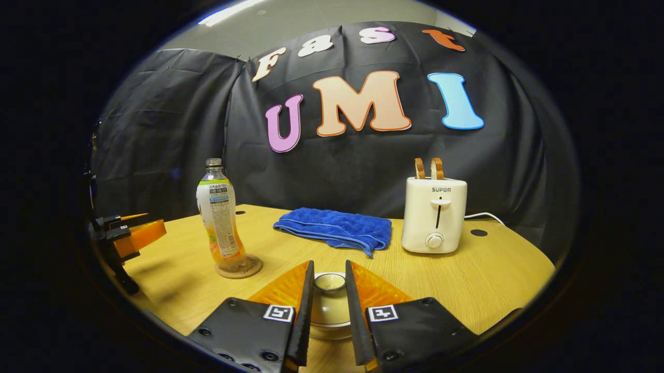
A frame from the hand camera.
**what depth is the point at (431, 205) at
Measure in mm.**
273 mm.

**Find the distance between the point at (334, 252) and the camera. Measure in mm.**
344 mm.

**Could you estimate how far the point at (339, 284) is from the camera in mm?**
116 mm.

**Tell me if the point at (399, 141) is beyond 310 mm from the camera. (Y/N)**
Y.

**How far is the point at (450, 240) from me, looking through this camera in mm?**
257 mm.

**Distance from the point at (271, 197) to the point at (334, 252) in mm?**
650 mm.

